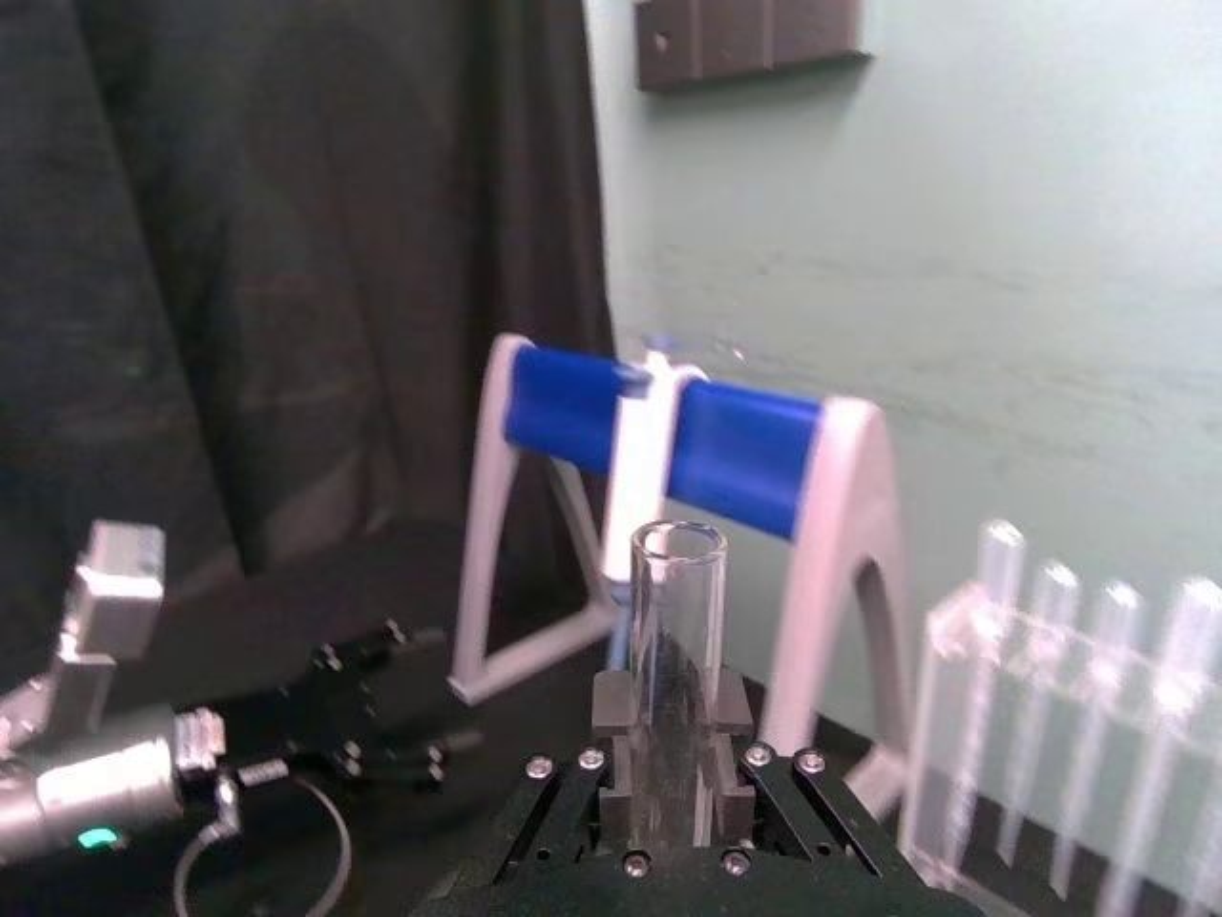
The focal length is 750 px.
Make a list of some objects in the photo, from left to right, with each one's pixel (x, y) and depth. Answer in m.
black curtain: [262, 262]; 0.730 m
brown wall switch box: [680, 42]; 0.749 m
blue and white stand: [818, 478]; 0.350 m
glass test tube: [1001, 560]; 0.319 m
glass test tube: [1056, 587]; 0.304 m
glass test tube: [1114, 629]; 0.292 m
clear test tube rack: [1123, 738]; 0.689 m

